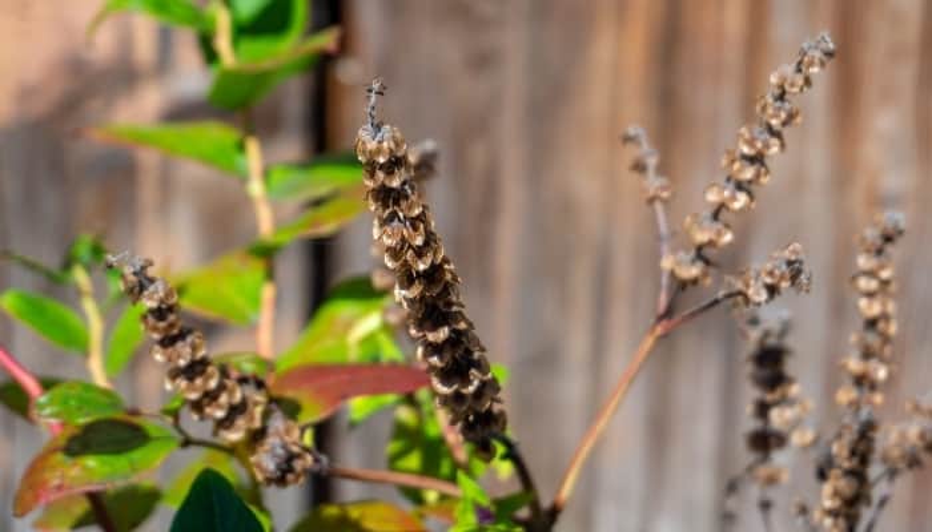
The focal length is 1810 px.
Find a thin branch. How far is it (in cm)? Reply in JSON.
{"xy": [264, 232], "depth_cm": 53.6}
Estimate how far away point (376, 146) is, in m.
0.320
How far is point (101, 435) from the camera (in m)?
0.396
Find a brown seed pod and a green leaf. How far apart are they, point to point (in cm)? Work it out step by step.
Brown seed pod: at (428, 282), depth ≈ 33.1 cm
Green leaf: at (93, 460), depth ≈ 38.9 cm
Offset in the image plane ≈ 8.3 cm
Depth offset = 38.9 − 33.1 = 5.8 cm
Total distance = √(offset in the image plane² + depth offset²) = √(8.3² + 5.8²) = 10.1 cm
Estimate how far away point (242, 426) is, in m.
0.382
